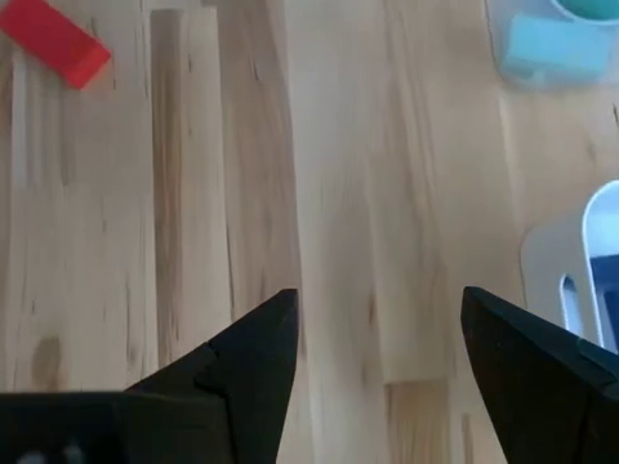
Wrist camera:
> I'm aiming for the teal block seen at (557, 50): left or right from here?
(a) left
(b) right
(b) right
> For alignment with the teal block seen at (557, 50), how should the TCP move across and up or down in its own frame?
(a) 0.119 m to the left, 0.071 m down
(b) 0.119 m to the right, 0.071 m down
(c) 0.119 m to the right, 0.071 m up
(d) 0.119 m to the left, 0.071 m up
(c) 0.119 m to the right, 0.071 m up
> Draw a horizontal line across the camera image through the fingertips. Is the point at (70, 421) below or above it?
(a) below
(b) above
(a) below
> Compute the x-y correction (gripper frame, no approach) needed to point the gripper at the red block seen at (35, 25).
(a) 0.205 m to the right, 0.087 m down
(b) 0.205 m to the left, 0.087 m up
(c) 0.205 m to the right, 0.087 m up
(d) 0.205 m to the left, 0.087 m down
(b) 0.205 m to the left, 0.087 m up
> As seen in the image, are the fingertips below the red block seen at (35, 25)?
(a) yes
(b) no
(a) yes
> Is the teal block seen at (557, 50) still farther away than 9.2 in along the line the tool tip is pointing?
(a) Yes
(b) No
(b) No
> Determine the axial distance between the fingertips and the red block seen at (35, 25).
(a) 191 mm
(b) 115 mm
(a) 191 mm
